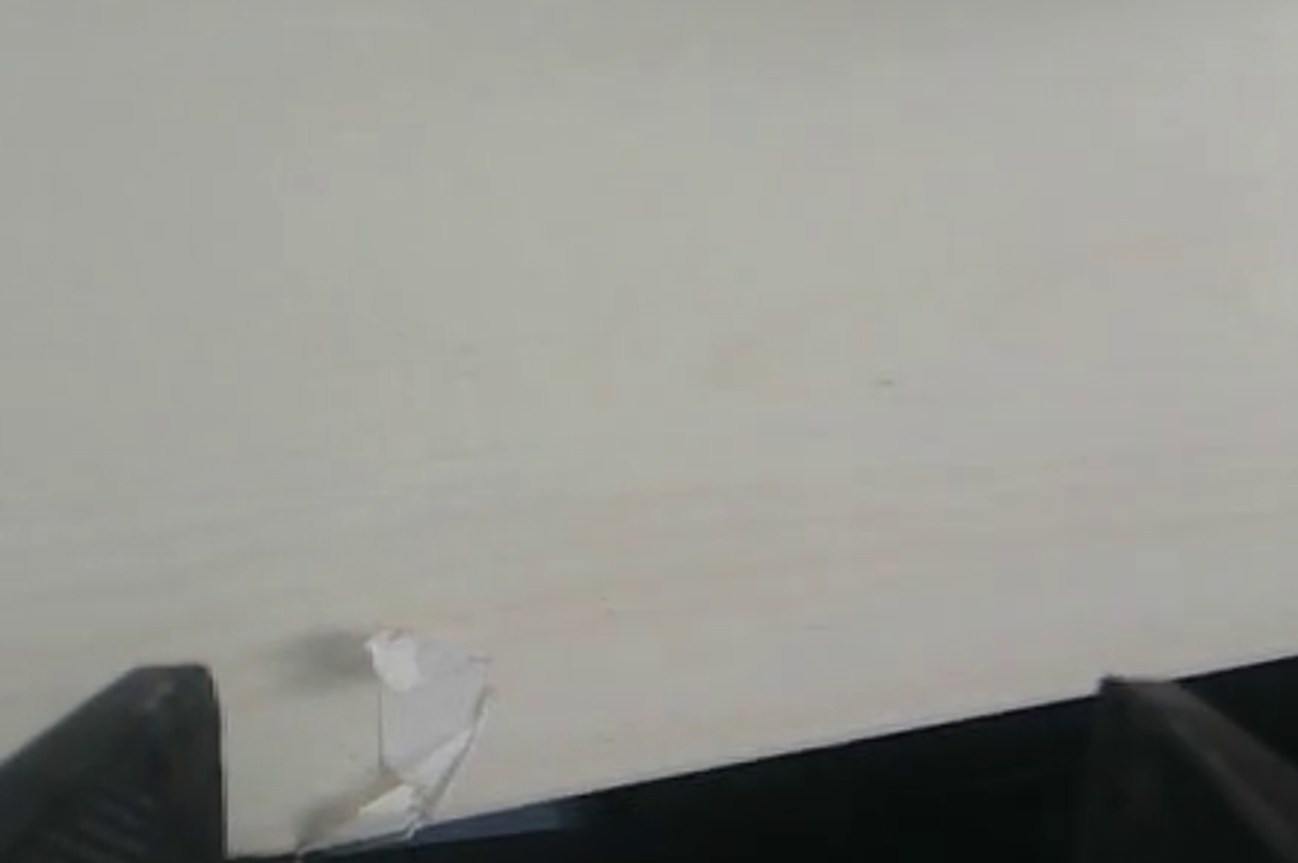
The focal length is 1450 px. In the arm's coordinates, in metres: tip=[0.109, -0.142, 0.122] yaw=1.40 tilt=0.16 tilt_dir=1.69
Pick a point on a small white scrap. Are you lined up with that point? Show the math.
Small white scrap: at (412, 737)
Going straight down, the gripper lands at: (550, 338)
Error right in the picture ≈ -0.026 m
Error up in the picture ≈ -0.072 m
Picture right, in the arm's axes = (cos(yaw), sin(yaw)) = (cos(1.40), sin(1.40)) = (0.170, 0.985)
Picture up, in the arm's axes = (-sin(yaw), cos(yaw)) = (-0.985, 0.170)
Move = error right * picture right + error up * picture up = -0.026 * (0.170, 0.985) + (-0.072) * (-0.985, 0.170) = (0.067, -0.038) m
New position = tip + move = (0.109, -0.142) + (0.067, -0.038) = (0.176, -0.180) m
Distance to move = sqrt(0.067^2 + (-0.038)^2) = 0.077 m
Lined up (within 0.02 m)? 0.077 >= 0.02, so no
